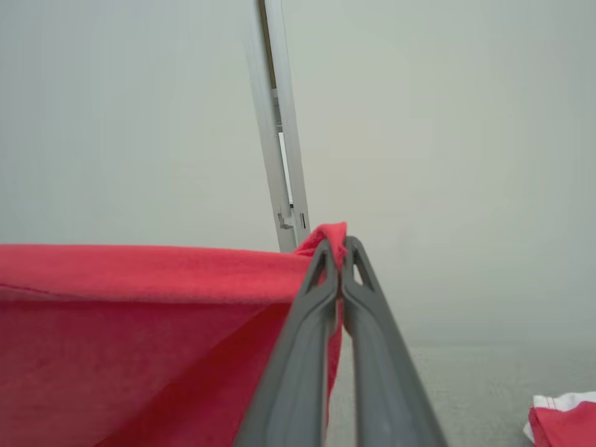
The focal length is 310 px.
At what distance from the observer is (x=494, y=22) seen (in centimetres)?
48.9

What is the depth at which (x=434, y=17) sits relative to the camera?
20.10 inches

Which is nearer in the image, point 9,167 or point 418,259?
point 418,259

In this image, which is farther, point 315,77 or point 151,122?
point 151,122

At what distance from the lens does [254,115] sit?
2.115ft

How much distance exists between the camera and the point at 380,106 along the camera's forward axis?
0.571m

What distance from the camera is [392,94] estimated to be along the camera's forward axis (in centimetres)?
56.1

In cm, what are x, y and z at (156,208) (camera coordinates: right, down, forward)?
(-33.5, -3.6, 76.0)

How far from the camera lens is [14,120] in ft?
2.575

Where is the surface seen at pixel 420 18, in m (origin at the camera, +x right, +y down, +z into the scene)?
(0.217, -0.365, 0.516)

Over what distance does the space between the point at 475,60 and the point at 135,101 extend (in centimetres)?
69.7

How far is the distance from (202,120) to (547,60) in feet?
2.211

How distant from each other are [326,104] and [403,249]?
1.111ft

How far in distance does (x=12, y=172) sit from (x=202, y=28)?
63.6 cm

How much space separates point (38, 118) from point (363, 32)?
2.554ft

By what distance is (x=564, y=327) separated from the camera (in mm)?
601

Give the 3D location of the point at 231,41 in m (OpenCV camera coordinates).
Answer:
(-0.130, -0.361, 0.615)

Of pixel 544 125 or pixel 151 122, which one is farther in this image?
pixel 151 122

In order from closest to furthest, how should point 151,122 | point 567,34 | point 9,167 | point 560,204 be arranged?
point 567,34
point 560,204
point 151,122
point 9,167

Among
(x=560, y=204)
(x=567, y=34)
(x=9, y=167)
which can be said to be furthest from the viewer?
(x=9, y=167)

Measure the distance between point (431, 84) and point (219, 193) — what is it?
0.494 m

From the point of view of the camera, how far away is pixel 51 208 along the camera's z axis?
834mm

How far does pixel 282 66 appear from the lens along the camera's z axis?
59.7 cm
